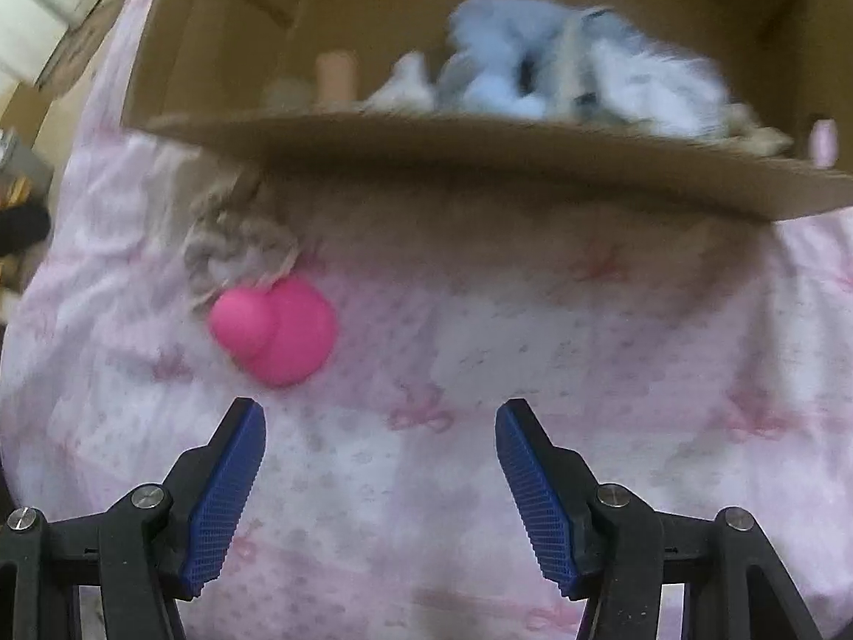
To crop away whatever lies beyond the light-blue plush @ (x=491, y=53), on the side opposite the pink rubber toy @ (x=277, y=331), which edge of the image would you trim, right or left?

right

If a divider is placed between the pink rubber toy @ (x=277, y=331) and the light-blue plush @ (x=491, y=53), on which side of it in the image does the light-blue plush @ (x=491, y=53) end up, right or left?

right

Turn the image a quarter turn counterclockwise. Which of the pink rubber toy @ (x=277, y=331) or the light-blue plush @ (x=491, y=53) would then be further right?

the pink rubber toy

